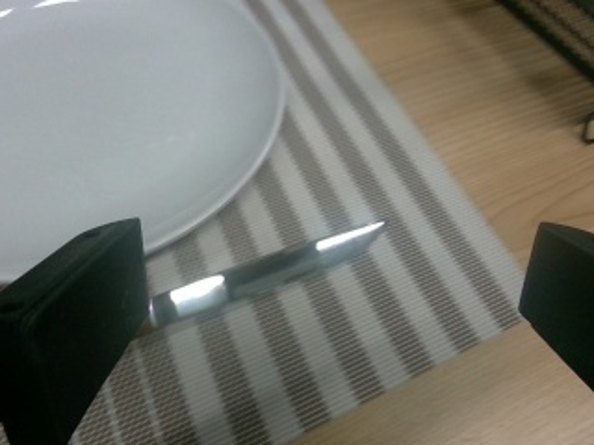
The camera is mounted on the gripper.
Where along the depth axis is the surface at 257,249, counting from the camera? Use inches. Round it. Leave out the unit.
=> 7
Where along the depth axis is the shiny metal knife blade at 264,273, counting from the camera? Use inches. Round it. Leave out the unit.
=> 7
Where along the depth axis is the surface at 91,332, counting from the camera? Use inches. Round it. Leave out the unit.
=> 3
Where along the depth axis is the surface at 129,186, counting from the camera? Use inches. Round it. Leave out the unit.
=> 7
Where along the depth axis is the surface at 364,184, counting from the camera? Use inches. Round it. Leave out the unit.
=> 8
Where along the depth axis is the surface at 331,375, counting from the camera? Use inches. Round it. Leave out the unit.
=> 6
